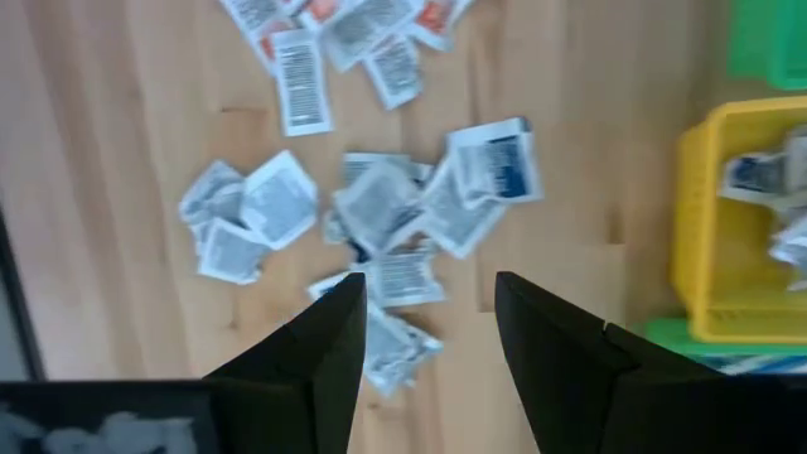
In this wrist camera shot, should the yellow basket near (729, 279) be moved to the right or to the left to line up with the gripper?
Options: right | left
left
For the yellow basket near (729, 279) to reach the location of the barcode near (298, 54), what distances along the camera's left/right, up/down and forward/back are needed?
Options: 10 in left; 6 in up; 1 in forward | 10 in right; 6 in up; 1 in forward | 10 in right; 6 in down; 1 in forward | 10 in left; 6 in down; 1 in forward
10 in left; 6 in up; 1 in forward
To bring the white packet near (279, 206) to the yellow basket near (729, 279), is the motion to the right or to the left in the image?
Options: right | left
right
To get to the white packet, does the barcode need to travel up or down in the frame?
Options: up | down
down
